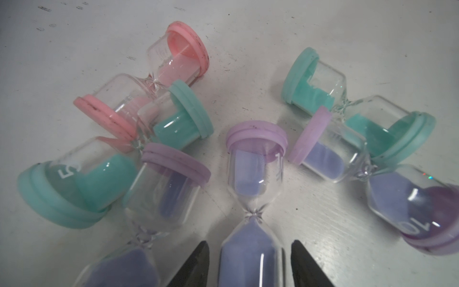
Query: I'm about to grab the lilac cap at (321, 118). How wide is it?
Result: 0.4 inches
